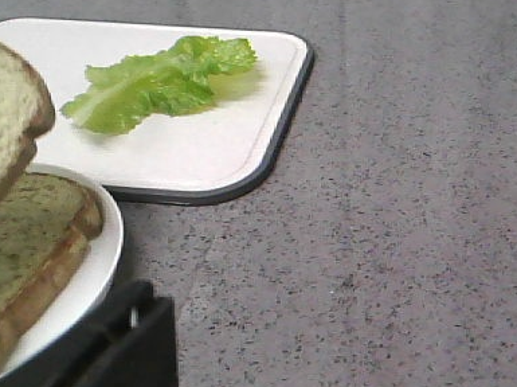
The plate near (87,285) right of the gripper?

no

so is the lettuce near (165,82) left of the tool tip or what

yes

The gripper needs to line up with the thick bread near (4,274); what side-to-side move does that take (centimeters)?

Maybe 18.2 cm to the left.

How far should I advance the hand so its fingertips are level with the plate near (87,285) (centimeters)?

19.9 cm or so.

How far ahead of your fingertips is the lettuce near (165,82), counting only the way the gripper faces (centimeters)?

38.7 cm from the fingertips.

